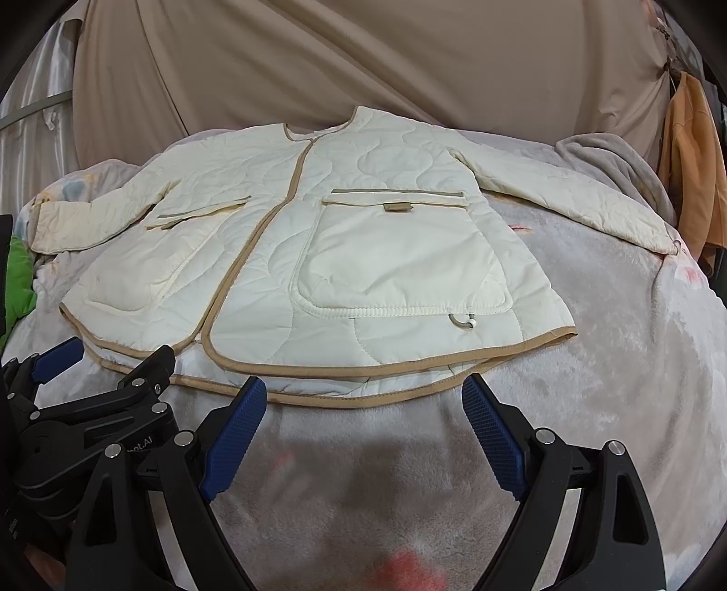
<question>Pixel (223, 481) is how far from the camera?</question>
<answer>6.4 centimeters</answer>
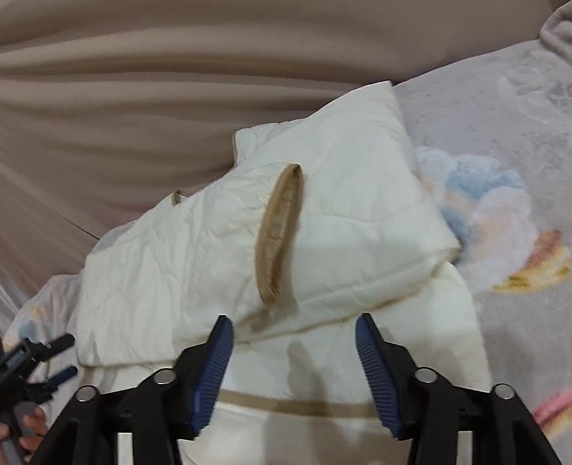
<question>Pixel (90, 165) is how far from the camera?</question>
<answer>40.0 centimeters</answer>
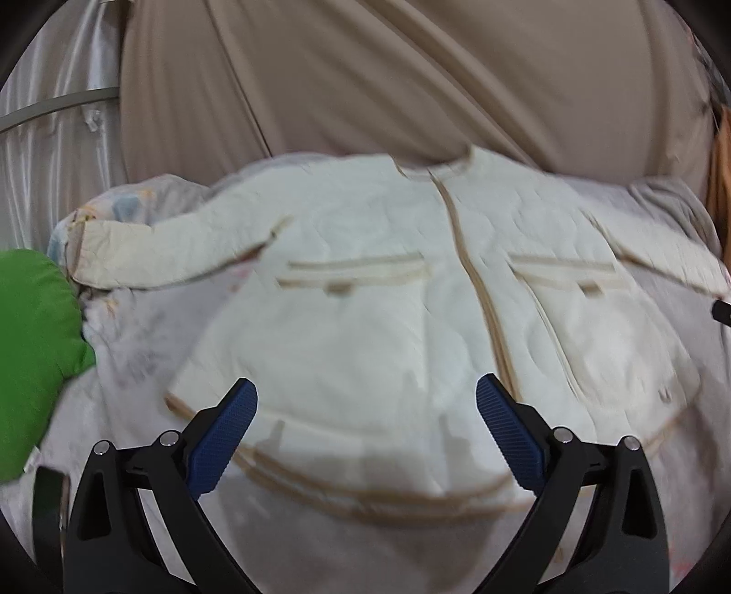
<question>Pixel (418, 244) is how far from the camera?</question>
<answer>35.5 centimeters</answer>
